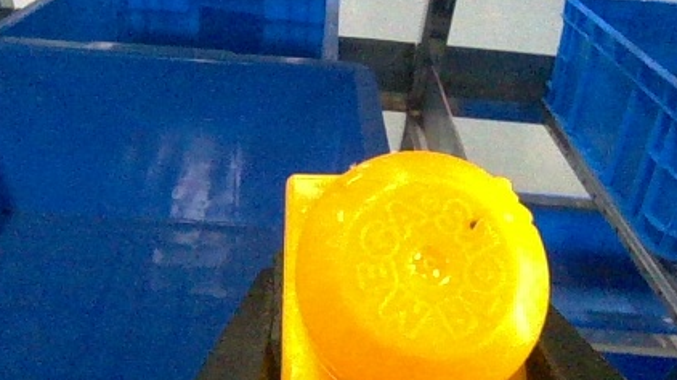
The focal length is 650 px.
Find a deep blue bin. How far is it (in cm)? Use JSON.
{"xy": [39, 223], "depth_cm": 59.6}
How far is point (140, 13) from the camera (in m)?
0.979
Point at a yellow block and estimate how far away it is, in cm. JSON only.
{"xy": [413, 234], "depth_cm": 6.9}
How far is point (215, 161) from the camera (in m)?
0.584
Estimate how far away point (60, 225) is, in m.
0.595
